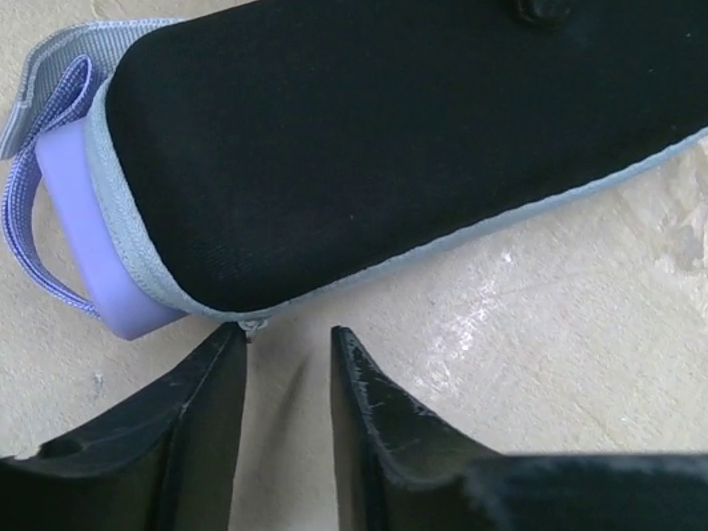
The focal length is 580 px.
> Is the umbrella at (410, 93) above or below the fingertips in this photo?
Above.
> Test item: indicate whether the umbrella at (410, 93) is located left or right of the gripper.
Right.
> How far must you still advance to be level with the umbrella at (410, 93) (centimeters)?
2.7 centimeters.
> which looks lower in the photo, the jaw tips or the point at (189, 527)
The point at (189, 527).
